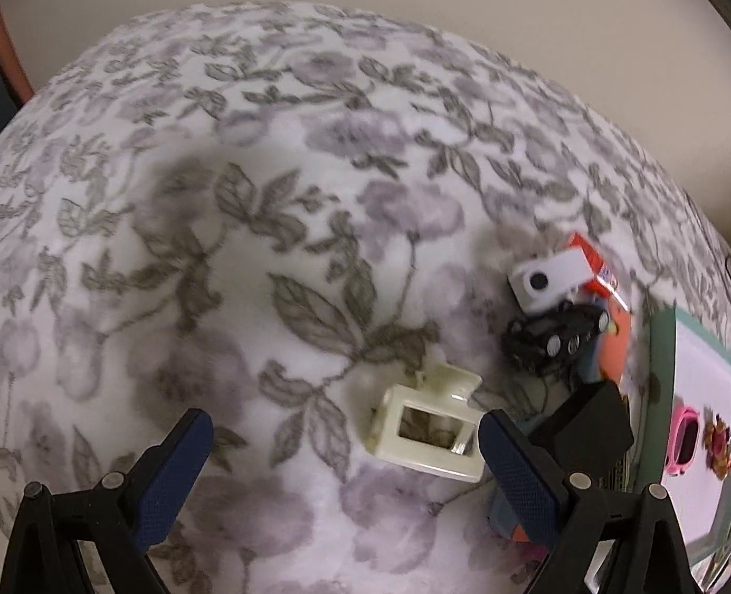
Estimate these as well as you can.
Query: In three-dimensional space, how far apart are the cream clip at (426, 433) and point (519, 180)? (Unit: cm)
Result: Estimated: 19.3 cm.
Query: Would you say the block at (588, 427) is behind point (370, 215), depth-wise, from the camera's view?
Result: no
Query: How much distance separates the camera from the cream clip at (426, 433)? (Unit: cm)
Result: It's roughly 15.1 cm from the lens.
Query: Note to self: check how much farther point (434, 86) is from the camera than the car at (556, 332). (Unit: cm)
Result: About 10.5 cm further away.
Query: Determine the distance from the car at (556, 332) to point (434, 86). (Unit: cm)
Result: They're about 24.0 cm apart.
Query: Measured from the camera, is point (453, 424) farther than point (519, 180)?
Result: no
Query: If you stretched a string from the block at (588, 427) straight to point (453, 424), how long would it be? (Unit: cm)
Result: The distance is about 7.0 cm.
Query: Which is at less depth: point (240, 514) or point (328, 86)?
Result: Closer: point (240, 514)
